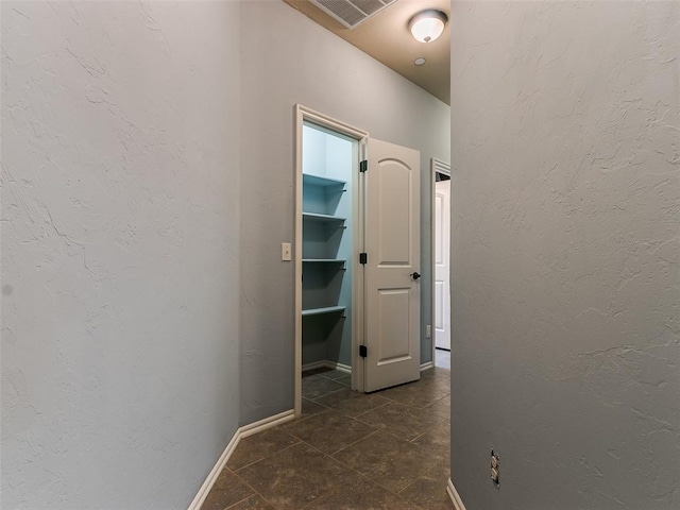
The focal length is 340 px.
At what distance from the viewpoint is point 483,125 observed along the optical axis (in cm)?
123

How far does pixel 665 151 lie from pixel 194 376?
1.51 m

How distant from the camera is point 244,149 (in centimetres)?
205

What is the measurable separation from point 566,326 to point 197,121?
145 centimetres

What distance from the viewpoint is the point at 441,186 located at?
4.51 meters

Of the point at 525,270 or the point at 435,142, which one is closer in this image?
the point at 525,270

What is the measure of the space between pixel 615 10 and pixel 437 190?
3947mm

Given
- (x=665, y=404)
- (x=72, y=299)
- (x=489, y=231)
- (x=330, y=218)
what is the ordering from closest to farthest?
(x=665, y=404) → (x=72, y=299) → (x=489, y=231) → (x=330, y=218)

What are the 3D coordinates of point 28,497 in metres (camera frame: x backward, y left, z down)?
(-0.62, 0.56, 0.44)

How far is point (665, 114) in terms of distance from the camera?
1.84ft

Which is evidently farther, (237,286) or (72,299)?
(237,286)

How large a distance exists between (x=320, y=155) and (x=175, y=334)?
8.93 feet

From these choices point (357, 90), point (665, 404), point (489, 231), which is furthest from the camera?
point (357, 90)

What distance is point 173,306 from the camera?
3.87ft

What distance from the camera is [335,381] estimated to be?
305cm

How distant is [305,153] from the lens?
11.4ft

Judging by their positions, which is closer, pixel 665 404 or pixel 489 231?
pixel 665 404

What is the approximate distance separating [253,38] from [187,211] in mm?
1410

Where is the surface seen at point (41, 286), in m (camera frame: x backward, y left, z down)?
(-0.66, 0.57, 0.06)

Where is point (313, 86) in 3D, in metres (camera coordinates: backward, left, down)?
(-2.45, 0.19, -1.21)

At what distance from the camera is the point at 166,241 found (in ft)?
3.73

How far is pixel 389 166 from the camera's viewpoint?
295cm

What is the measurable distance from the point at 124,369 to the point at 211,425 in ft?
2.64
